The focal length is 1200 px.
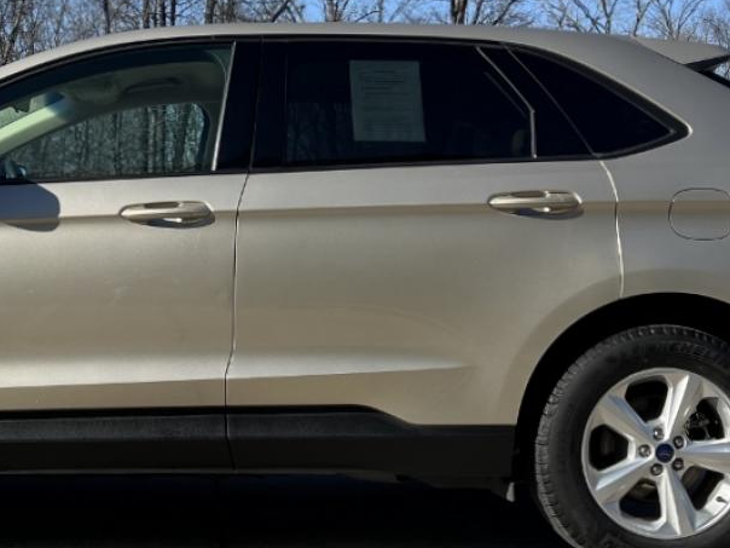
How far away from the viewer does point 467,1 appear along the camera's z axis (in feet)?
147

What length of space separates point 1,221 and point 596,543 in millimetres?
2150

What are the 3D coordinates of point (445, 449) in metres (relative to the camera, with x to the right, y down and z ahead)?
(0.25, 0.56, 3.94)

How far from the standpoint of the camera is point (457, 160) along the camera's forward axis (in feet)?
13.1

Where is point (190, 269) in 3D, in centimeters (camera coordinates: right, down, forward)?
(-55, -2, 375)

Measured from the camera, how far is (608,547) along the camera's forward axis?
4.03 m

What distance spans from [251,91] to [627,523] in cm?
184

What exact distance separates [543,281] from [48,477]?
2447 mm

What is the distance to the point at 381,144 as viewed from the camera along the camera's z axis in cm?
398

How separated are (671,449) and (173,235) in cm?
172

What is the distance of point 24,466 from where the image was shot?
3.70 m

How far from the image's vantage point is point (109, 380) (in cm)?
372

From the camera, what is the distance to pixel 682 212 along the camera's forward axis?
13.2 ft

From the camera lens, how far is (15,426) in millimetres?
3681

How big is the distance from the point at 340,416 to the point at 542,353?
67 cm

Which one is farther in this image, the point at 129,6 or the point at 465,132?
the point at 129,6

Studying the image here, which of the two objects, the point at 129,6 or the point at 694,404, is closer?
the point at 694,404

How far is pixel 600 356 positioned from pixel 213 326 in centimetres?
123

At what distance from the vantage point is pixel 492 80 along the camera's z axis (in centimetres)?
413

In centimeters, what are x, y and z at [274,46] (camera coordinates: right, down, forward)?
(-31, -77, 406)

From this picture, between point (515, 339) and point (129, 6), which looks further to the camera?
point (129, 6)
